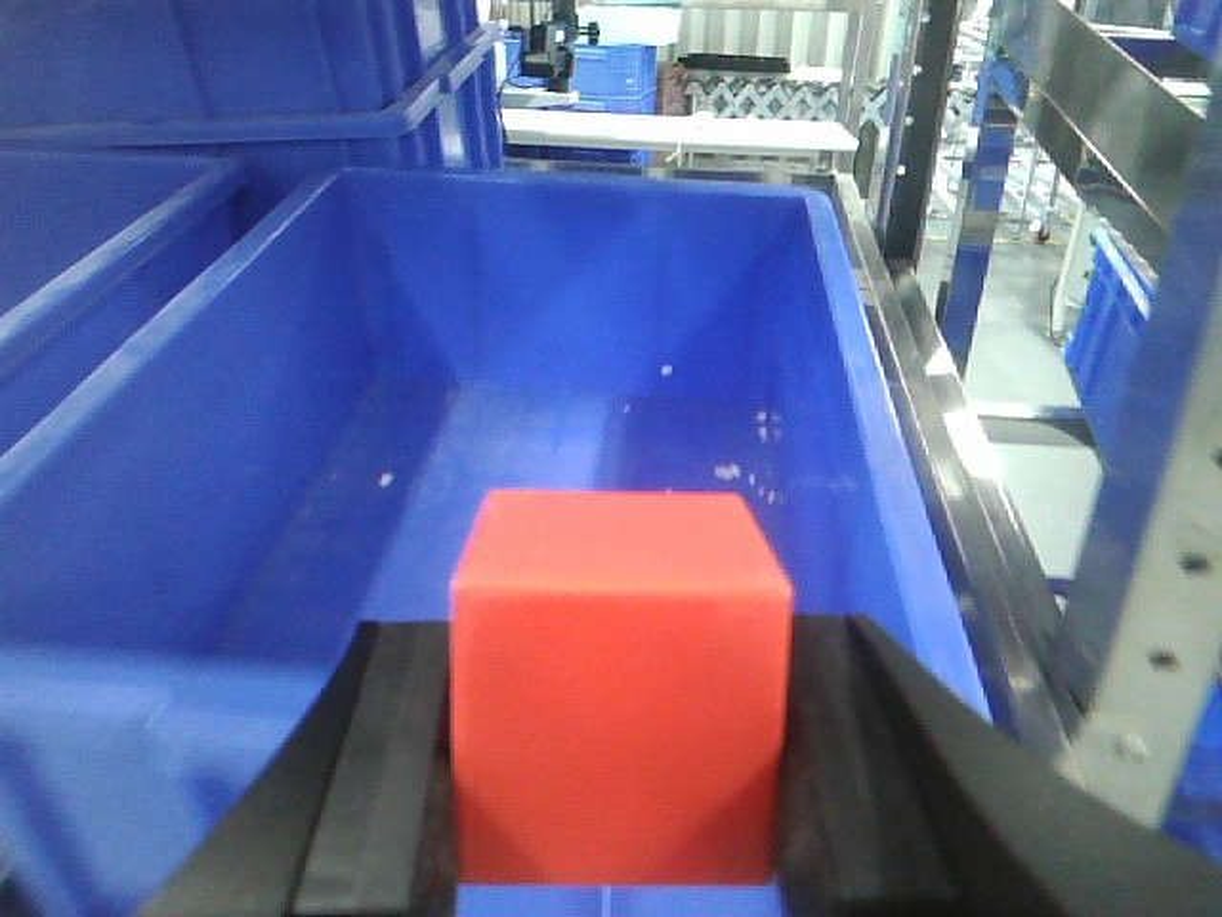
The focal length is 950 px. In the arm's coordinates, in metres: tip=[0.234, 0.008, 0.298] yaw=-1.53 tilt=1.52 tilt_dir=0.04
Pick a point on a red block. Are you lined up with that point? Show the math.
Red block: pixel (621, 679)
Where the gripper would land, going straight down: (612, 662)
Offset right in the image: about 0.000 m
Offset up in the image: about -0.023 m
Image right, in the arm's axes = (cos(yaw), sin(yaw)) = (cos(-1.53), sin(-1.53)) = (0.041, -0.999)
Image up, in the arm's axes = (-sin(yaw), cos(yaw)) = (0.999, 0.041)
Move = offset right * image right + offset up * image up = 0.000 * (0.041, -0.999) + (-0.023) * (0.999, 0.041) = (-0.023, -0.001) m
New position = tip + move = (0.234, 0.008) + (-0.023, -0.001) = (0.211, 0.007) m
Length of the move = sqrt((-0.023)^2 + (-0.001)^2) = 0.023 m
Lined up (within 0.02 m)? 0.023 >= 0.02, so no
